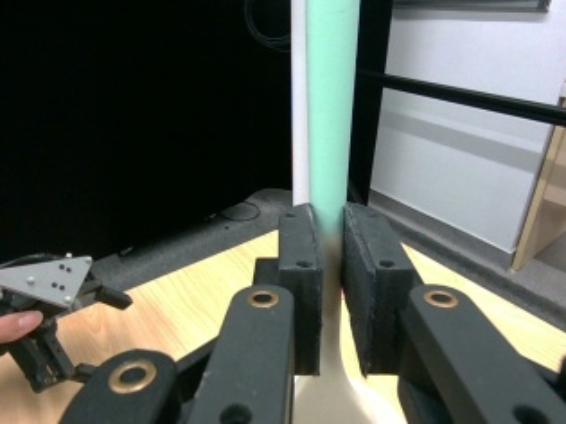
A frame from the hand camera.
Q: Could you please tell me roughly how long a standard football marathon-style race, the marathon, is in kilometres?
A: A marathon is about 42.2 kilometres long.
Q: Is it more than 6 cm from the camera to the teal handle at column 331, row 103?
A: yes
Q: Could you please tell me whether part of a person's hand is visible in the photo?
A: Yes, part of a hand can be seen at the left edge.
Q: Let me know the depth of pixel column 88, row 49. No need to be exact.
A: The depth is 126 cm.
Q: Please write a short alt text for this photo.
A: Black gripper jaws above a wooden surface
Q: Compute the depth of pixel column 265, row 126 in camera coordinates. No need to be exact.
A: The camera is 184 cm from pixel column 265, row 126.
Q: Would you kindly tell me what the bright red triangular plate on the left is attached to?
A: The triangular plate is actually silvery grey rather than red, and it's attached to a black mechanical device.
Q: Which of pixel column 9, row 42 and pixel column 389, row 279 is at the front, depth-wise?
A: Pixel column 389, row 279, it seems.
